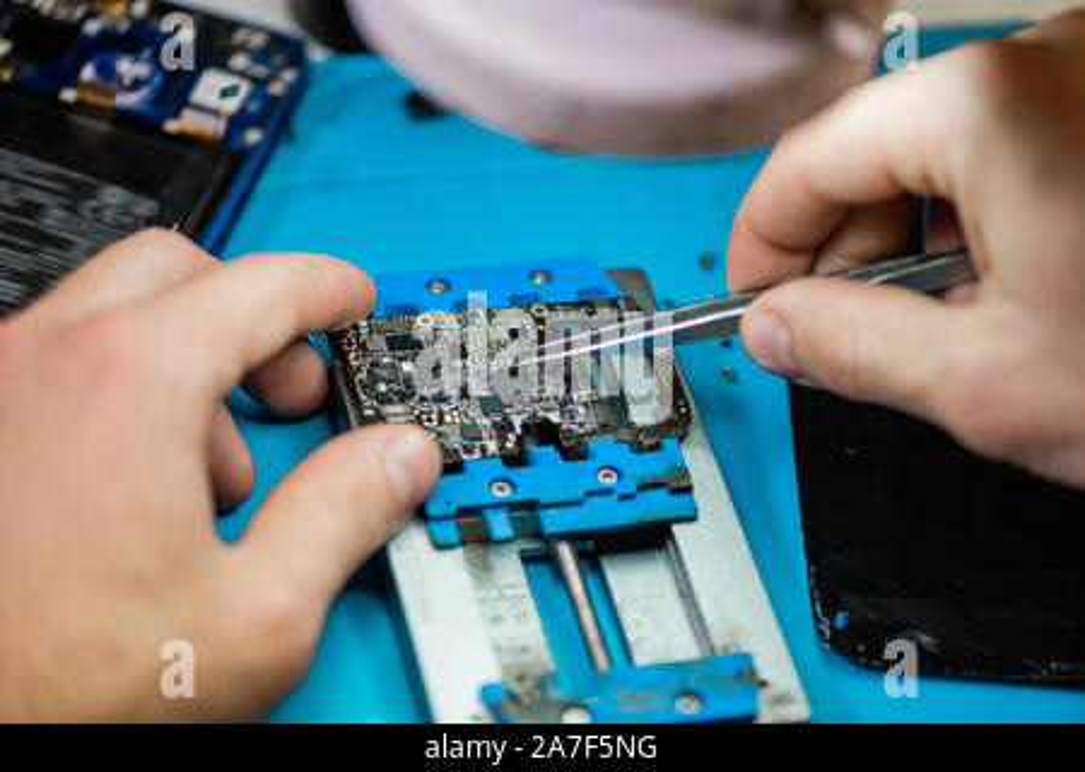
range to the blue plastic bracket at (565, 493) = 0.373 meters
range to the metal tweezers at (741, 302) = 0.378 meters
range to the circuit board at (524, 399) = 0.387 meters
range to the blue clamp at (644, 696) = 0.353 meters
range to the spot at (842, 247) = 0.400 meters
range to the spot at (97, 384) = 0.328 meters
